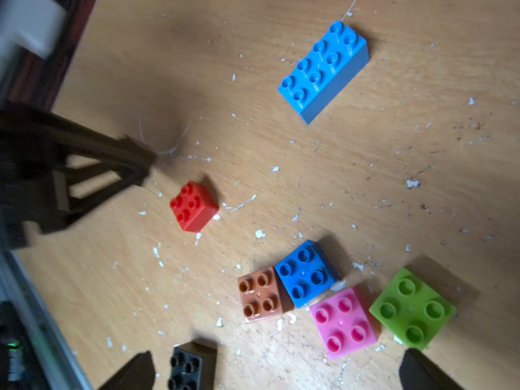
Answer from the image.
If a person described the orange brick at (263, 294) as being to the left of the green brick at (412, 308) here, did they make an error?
no

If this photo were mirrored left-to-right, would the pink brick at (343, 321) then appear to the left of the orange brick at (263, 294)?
yes

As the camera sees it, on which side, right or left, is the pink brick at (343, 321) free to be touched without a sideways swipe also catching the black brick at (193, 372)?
right

